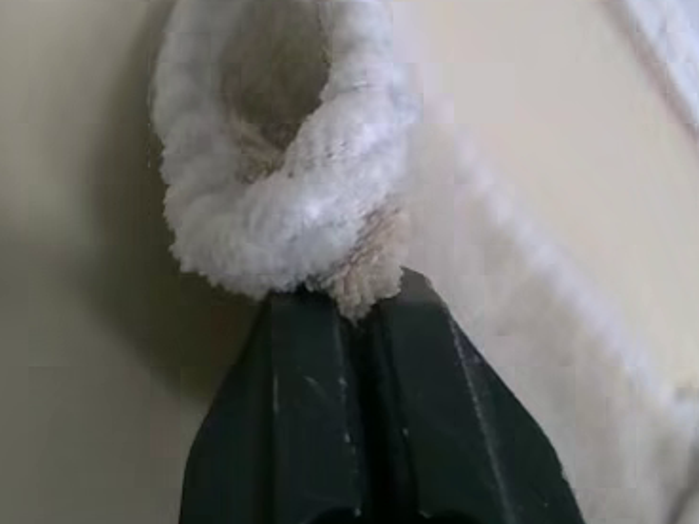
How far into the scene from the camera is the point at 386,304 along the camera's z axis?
7.5 centimetres

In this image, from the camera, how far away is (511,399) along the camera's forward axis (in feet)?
0.232

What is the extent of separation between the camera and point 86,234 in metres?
0.097

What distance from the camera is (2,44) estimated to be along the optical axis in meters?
0.096

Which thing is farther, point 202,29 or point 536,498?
point 202,29

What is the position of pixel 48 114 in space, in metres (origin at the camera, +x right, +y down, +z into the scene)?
(-0.041, -0.020, 0.098)

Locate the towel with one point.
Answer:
[283,141]

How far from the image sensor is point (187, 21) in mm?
110

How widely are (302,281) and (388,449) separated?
0.020 meters

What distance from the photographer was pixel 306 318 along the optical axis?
0.237 ft

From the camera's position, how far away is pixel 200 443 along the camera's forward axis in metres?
0.064

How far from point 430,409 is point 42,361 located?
0.049 meters

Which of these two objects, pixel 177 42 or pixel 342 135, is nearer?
pixel 342 135

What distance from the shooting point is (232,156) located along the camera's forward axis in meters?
0.094

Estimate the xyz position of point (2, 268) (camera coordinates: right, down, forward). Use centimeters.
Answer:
(-4.2, 0.1, 8.7)
